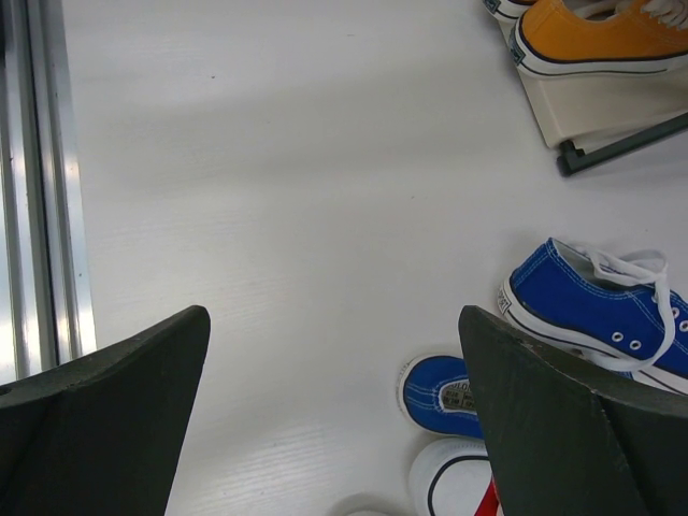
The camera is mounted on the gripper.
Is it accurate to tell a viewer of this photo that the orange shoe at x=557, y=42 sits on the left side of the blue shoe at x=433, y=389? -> no
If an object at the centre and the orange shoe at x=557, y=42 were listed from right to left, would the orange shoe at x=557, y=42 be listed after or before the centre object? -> before
